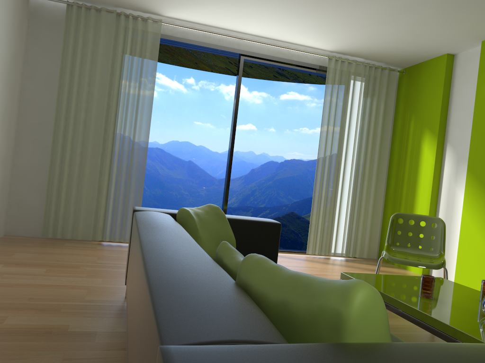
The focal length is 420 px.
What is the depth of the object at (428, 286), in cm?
236.2
